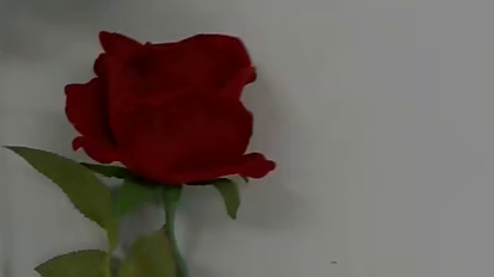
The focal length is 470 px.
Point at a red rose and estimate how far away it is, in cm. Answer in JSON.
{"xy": [189, 110], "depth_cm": 18.6}
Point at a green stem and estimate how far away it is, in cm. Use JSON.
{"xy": [171, 197], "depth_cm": 24.3}
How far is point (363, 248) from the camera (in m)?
0.236
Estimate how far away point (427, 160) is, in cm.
22.6
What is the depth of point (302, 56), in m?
0.227
